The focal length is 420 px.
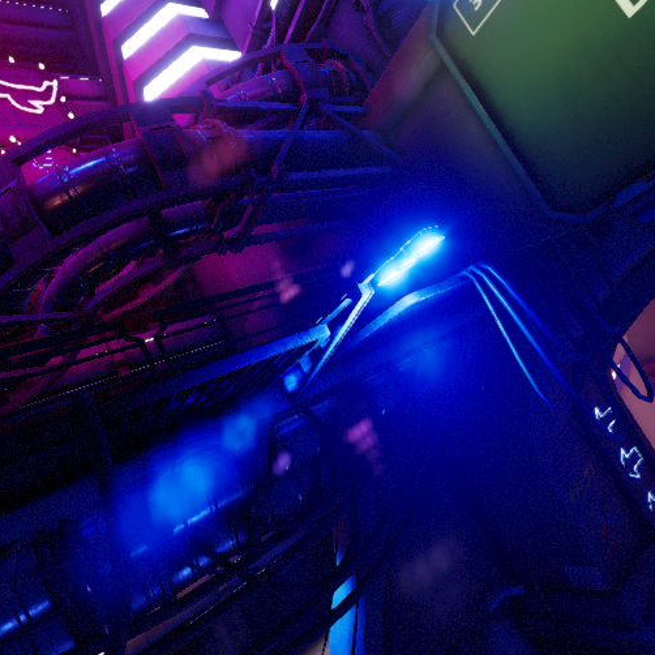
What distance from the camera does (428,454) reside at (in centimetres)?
865

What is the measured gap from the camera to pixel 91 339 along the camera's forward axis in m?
16.7

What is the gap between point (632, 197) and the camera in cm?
736

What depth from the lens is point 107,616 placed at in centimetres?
540

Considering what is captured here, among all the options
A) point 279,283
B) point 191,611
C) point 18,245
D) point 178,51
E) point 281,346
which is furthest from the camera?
point 178,51

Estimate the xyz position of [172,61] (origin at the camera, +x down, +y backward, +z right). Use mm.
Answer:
(-11807, -19353, -6944)

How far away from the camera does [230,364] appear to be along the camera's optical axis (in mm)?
3134

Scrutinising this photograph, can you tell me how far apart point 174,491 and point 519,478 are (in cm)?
984

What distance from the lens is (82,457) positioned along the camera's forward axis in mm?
4301

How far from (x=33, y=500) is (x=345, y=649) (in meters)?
8.76

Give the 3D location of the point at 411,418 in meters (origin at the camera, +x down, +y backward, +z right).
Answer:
(2.12, -9.53, 1.93)

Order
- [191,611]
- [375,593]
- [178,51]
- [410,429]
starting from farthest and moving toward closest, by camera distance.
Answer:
[178,51] → [191,611] → [375,593] → [410,429]

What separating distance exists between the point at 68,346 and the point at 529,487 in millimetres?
13172

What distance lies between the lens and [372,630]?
951cm

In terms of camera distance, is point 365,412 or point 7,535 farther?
point 365,412

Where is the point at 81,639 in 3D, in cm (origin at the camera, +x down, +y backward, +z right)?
(414, -521, -325)

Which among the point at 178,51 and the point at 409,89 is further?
the point at 178,51

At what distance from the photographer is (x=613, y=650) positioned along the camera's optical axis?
32.3 feet

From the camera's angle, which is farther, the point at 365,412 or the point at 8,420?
the point at 8,420

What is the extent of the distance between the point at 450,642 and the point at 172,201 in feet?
41.4

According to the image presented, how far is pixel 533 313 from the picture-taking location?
5273mm

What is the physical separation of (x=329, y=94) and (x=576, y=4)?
19.8 feet

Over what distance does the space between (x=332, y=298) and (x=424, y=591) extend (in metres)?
8.96
